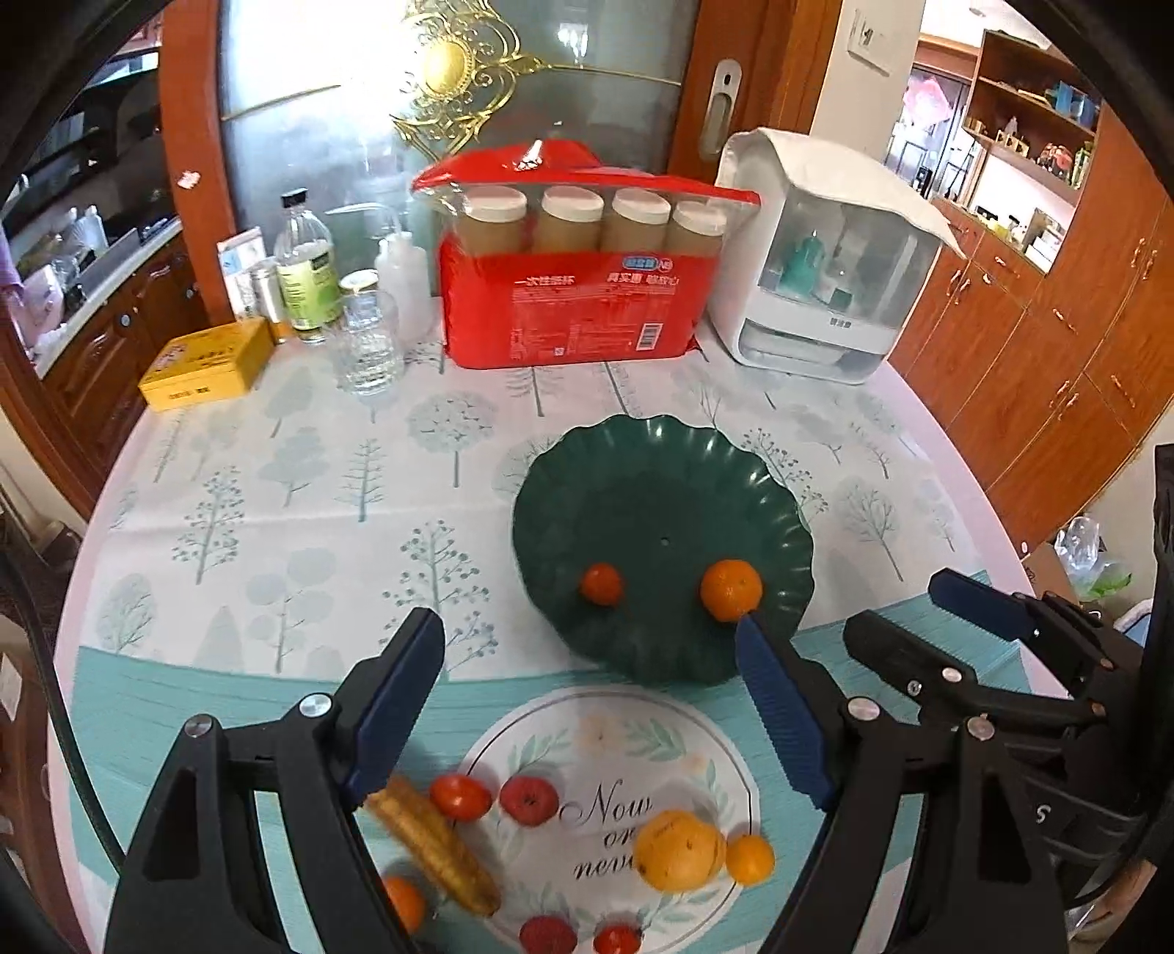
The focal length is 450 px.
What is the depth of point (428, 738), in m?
0.247
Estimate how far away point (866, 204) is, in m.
0.325
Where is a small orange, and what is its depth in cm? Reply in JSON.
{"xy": [731, 584], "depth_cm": 29.9}
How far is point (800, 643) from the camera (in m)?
0.315
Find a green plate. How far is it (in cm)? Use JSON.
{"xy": [658, 498], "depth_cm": 37.5}
